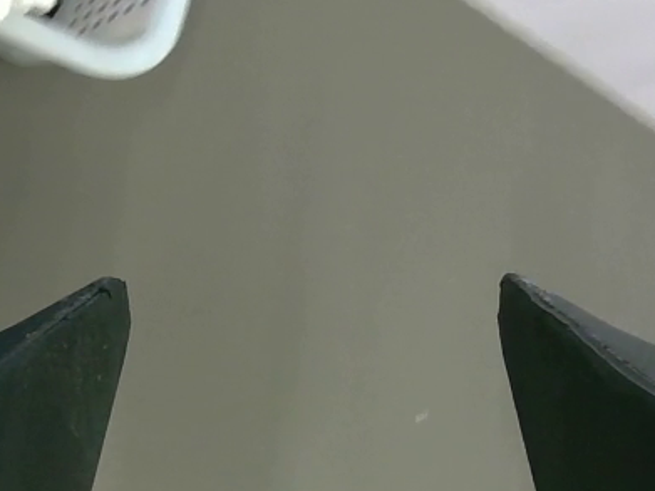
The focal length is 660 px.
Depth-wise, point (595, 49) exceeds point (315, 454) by 25.7 centimeters.
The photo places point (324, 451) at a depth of 45.3 centimeters.
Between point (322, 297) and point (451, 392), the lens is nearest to point (322, 297).
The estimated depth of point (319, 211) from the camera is 48.0 centimeters.
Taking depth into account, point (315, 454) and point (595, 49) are 53.0 centimeters apart.
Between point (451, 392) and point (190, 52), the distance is 33.3 centimeters.
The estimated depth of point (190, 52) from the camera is 42.7 centimeters.
